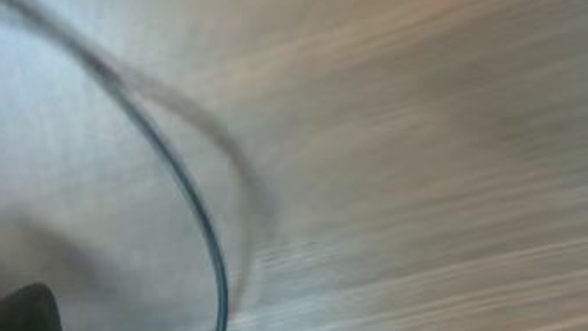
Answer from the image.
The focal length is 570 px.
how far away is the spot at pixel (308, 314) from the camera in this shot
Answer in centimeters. It's 22.2 cm away.
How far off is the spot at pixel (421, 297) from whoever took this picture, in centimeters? Depth: 21.1 cm.
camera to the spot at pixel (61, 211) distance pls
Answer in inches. Around 8.8 in.
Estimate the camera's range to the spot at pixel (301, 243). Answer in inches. That's 8.3 in.
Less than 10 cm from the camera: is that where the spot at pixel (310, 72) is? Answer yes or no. No.
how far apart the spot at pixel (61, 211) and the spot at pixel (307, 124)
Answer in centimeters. ~10.1 cm
